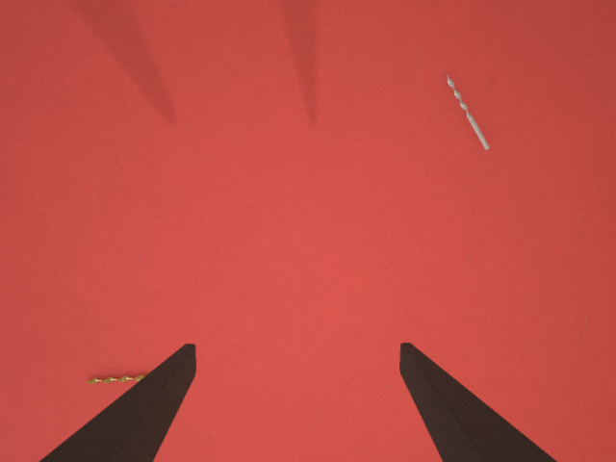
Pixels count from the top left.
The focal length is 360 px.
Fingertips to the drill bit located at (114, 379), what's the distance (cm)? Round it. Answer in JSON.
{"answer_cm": 20}
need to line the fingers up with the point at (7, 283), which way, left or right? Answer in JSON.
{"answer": "left"}
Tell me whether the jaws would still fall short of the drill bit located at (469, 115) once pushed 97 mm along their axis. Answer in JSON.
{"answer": true}
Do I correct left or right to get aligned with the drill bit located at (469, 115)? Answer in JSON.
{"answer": "right"}
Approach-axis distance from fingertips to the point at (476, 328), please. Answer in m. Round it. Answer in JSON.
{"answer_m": 0.13}
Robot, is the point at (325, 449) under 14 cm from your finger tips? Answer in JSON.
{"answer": false}
